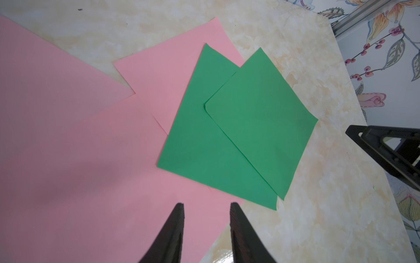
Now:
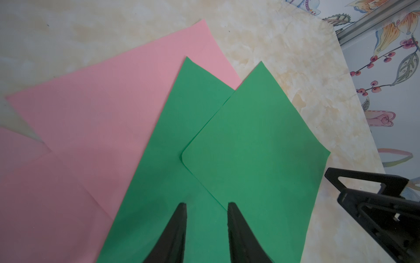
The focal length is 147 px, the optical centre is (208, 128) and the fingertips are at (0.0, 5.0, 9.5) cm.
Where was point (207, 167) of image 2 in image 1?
[221, 115]
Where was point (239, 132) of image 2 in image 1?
[243, 96]
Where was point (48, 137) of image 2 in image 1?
[133, 86]
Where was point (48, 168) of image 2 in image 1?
[134, 103]
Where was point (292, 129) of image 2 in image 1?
[285, 99]
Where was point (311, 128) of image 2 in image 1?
[302, 100]
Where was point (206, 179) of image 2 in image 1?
[221, 122]
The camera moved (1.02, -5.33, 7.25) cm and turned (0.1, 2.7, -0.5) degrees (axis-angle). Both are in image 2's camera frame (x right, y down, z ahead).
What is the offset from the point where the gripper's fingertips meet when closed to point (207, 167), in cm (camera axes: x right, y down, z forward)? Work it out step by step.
In image 1: (221, 115)
Lens distortion: small, but non-square pixels can throw off triangulation
Depth ≈ 14.6 cm
Right of the camera ≈ 0.0 cm
Down from the camera ≈ 3.6 cm
Offset = (right, down, depth) - fingertips = (0.0, 3.6, 14.6) - (0.0, 5.0, 9.5) = (0.0, -1.4, 5.1) cm
Would the fingertips close on that exact spot? no
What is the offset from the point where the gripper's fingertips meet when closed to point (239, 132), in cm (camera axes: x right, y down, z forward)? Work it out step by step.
In image 1: (243, 96)
Lens distortion: small, but non-square pixels can throw off triangulation
Depth ≈ 17.5 cm
Right of the camera = (x - centre x) * depth / focal length = (239 - 208) * 17.5 / 147 = 3.7 cm
Down from the camera = (y - centre y) * depth / focal length = (132 - 128) * 17.5 / 147 = 0.5 cm
Offset = (right, down, depth) - fingertips = (3.7, 0.5, 17.5) - (0.0, 5.0, 9.5) = (3.7, -4.5, 8.0) cm
Would the fingertips close on that exact spot? no
